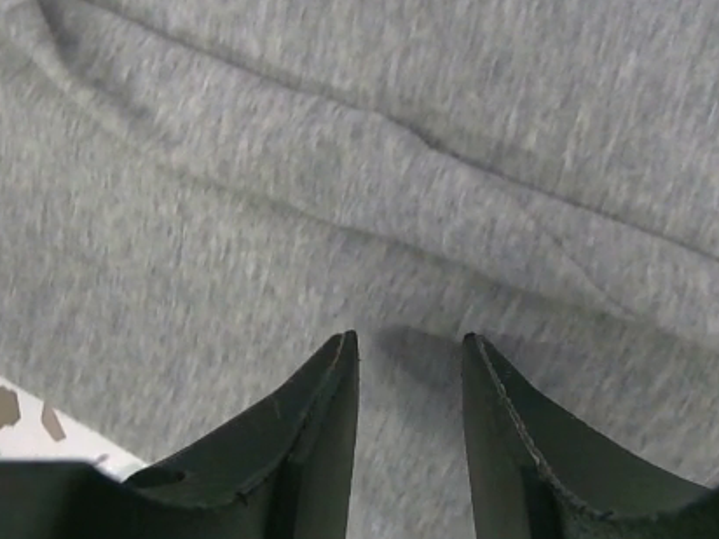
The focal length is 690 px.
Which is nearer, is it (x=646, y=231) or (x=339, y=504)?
(x=339, y=504)

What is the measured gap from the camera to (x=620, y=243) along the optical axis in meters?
0.13

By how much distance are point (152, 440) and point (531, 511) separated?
0.496ft

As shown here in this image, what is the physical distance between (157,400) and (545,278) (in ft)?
0.37

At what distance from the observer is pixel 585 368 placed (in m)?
0.15

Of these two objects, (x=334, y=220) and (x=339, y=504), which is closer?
(x=339, y=504)

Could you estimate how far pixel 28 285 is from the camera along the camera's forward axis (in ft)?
0.64

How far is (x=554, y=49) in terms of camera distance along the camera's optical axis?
13.5cm

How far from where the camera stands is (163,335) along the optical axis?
0.18 metres

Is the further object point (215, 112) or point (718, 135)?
point (215, 112)

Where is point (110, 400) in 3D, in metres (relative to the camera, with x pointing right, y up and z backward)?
(-0.069, -0.036, -0.196)

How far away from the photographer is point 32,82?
0.570 ft

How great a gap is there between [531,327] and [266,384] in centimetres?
7.0

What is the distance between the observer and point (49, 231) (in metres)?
0.19

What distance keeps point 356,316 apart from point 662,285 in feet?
0.23

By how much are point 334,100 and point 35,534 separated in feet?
0.43

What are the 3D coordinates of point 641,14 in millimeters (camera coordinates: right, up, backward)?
(54, 49, -128)

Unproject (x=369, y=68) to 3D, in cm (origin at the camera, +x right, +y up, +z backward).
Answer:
(0.2, 4.4, -15.0)

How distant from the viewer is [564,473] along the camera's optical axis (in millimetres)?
75

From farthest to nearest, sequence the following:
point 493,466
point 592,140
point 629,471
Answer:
1. point 592,140
2. point 493,466
3. point 629,471

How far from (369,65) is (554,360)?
0.08 m

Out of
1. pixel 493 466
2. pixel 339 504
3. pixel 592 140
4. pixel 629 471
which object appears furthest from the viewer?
pixel 592 140

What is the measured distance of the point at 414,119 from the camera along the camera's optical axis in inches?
5.87
